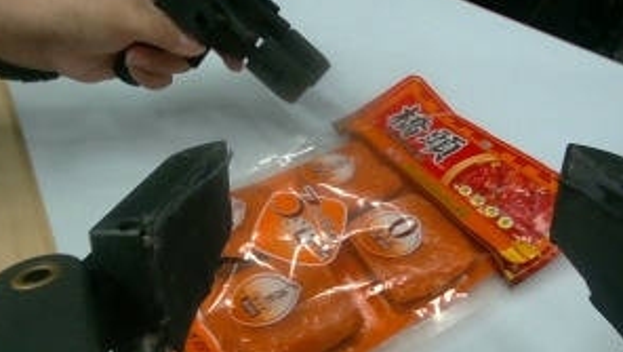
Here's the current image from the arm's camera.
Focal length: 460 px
### Guess how far point (148, 93) is from the lens.
43.6 cm

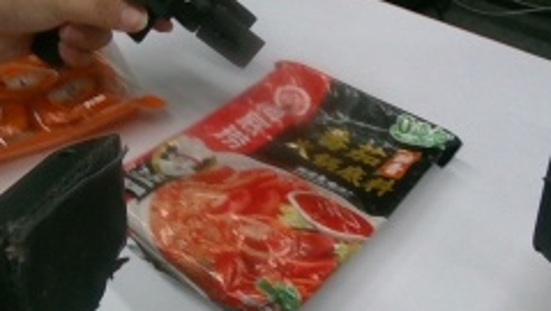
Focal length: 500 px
### Guess how far point (194, 275) is from the lens.
24.4 cm

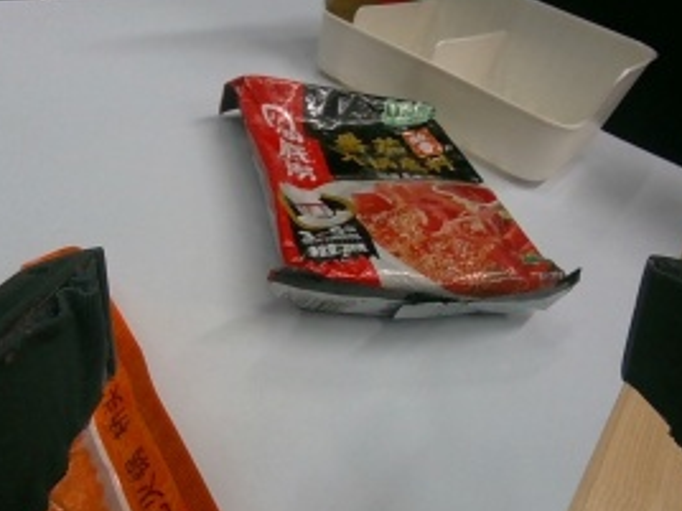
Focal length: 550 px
### Guess how far point (29, 62) is from the lens.
35.4 cm

